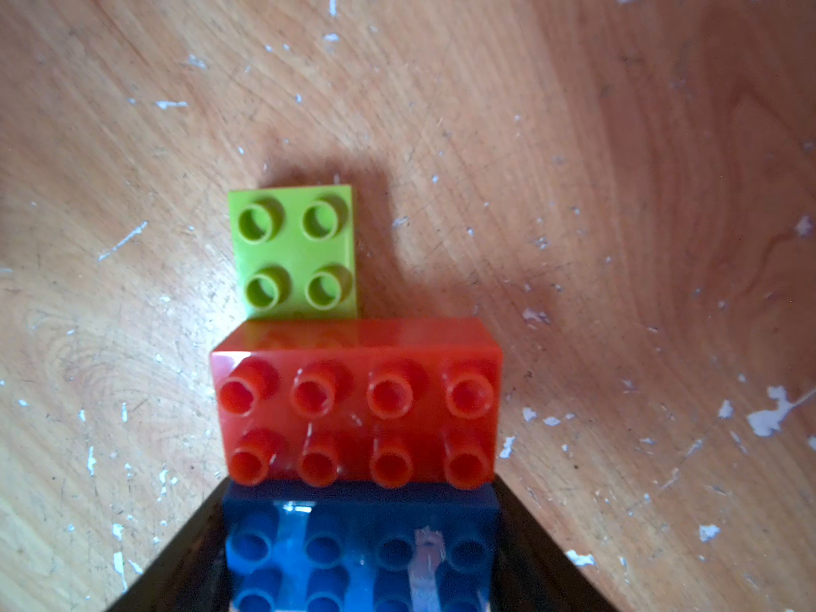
**Question:** Where does the lime brick near [291, 224] sit laterally compared with the fingertips?
**Answer:** 1.8 cm left

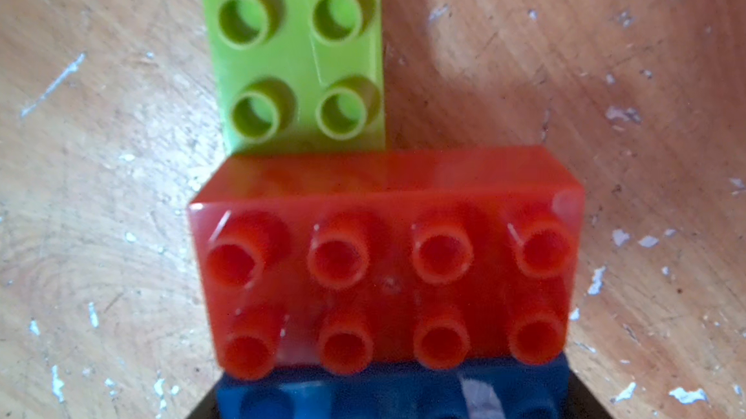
**Question:** Where does the lime brick near [294, 24] sit laterally compared with the fingertips?
**Answer:** 2.0 cm left

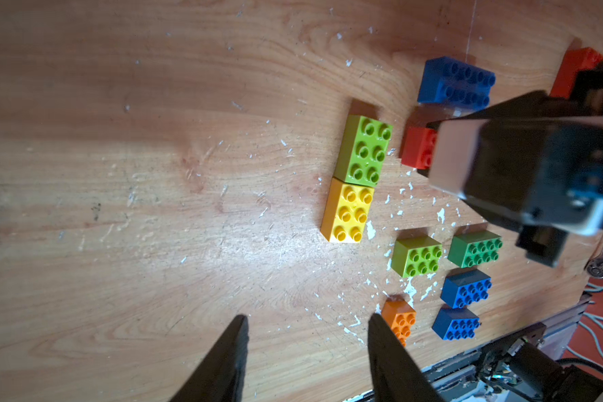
**Question:** Where does the lime-green studded plastic brick near [364, 146] sit laterally compared with the fingertips?
**Answer:** 4.3 cm right

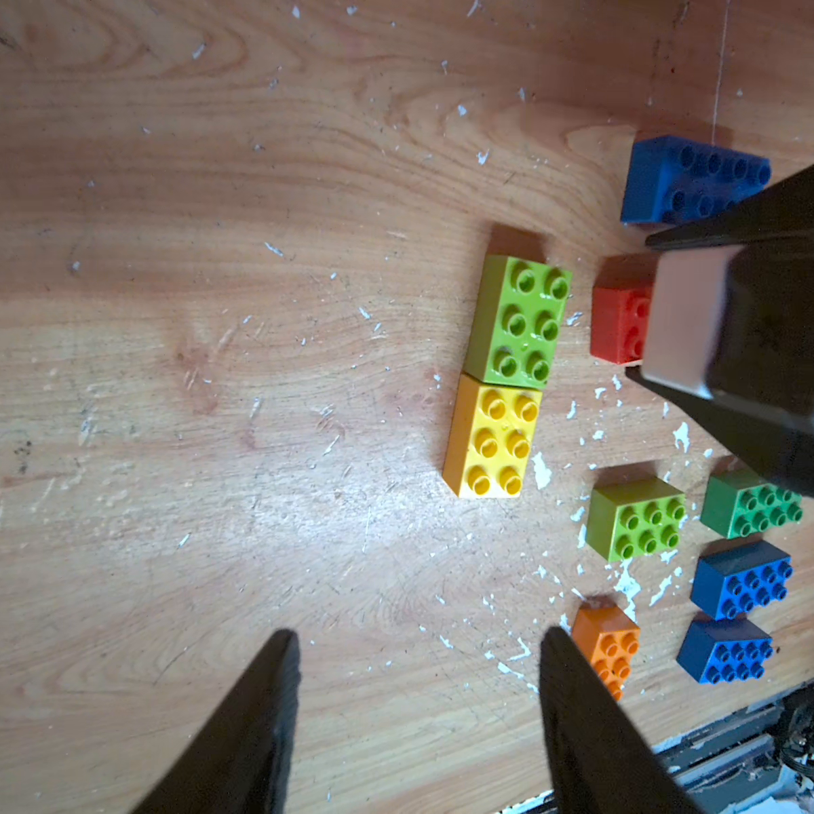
**Question:** Where does the lime-green studded plastic brick near [522, 289] sit laterally compared with the fingertips?
**Answer:** 4.2 cm right

